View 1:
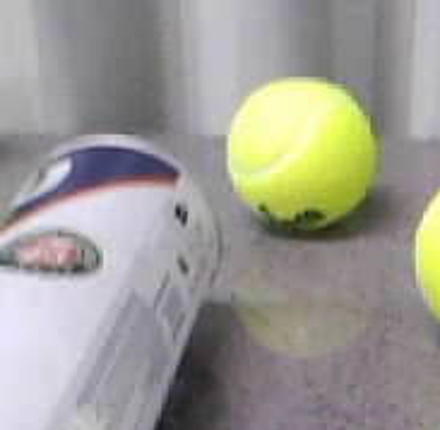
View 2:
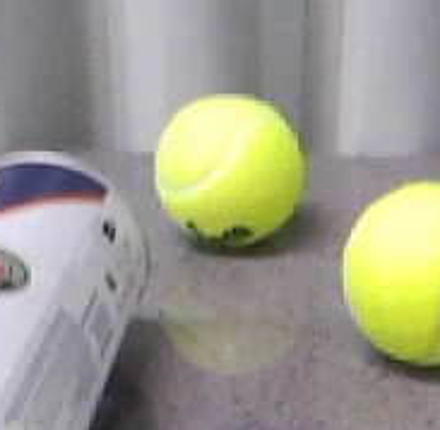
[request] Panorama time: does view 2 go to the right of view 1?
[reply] yes
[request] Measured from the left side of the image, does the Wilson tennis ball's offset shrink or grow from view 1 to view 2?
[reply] shrink
